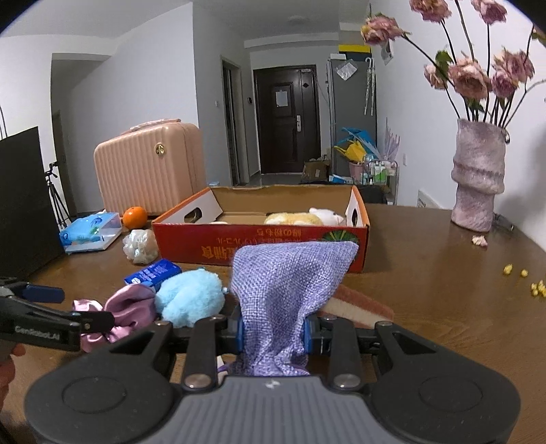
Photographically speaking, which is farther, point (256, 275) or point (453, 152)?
point (453, 152)

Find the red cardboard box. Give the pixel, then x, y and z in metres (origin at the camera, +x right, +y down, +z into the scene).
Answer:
(219, 241), at (-0.078, -0.007, 0.360)

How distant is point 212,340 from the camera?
80 millimetres

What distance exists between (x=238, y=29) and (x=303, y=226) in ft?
14.424

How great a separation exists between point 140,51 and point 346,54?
8.383ft

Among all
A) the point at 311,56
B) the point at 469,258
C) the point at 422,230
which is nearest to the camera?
the point at 469,258

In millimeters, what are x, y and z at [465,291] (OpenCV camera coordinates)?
(264, 61, 273)

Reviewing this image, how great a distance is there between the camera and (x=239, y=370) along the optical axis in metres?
0.101

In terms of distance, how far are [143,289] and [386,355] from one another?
252 mm

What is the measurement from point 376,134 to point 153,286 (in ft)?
9.839

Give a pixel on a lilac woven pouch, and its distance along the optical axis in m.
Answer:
(287, 283), 0.121 m

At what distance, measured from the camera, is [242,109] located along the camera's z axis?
12.097 feet

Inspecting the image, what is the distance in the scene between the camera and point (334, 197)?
51.8cm

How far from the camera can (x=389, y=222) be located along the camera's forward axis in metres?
0.498

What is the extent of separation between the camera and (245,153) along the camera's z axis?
12.707ft

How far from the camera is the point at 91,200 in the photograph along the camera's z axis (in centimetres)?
331.3

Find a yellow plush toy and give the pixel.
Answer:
[293, 219]

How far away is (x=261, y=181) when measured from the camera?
14.140 ft

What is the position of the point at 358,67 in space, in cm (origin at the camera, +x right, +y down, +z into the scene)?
(96.8, -205.4, 226.5)

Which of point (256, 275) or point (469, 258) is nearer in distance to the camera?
point (256, 275)
